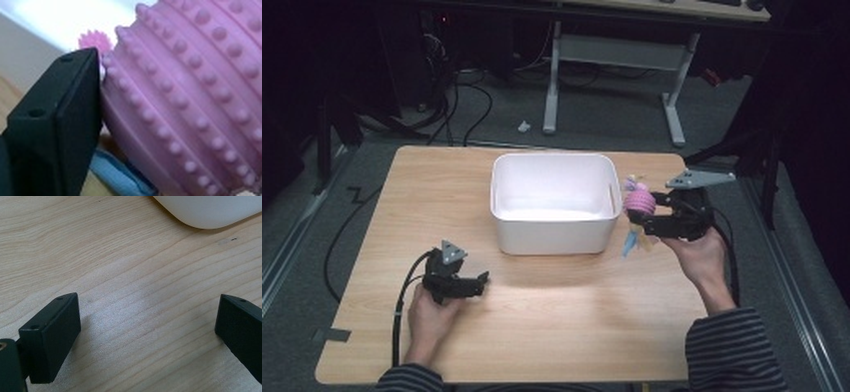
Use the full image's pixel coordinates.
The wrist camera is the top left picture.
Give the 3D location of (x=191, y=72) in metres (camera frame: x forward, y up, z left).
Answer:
(0.082, 0.006, -0.013)

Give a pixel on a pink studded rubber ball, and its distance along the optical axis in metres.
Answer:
(211, 90), 0.080 metres

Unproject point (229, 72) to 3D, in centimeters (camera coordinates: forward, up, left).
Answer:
(8.1, 0.6, -2.1)

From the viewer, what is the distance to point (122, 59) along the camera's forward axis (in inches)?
3.65

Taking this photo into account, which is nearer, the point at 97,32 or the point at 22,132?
the point at 22,132

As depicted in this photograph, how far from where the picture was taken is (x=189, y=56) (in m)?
0.082

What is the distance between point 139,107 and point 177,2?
26mm

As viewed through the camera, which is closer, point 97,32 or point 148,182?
point 148,182

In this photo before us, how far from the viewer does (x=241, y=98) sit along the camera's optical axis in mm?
80

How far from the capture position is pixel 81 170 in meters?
0.084

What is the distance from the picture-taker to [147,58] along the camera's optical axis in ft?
0.284

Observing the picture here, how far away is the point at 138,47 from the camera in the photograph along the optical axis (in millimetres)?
89

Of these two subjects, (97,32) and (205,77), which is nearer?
(205,77)

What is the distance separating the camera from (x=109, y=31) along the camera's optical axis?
37.0 centimetres

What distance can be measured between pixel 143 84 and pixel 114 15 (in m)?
0.303

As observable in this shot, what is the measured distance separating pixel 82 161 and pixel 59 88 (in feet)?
0.056

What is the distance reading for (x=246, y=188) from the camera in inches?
3.50
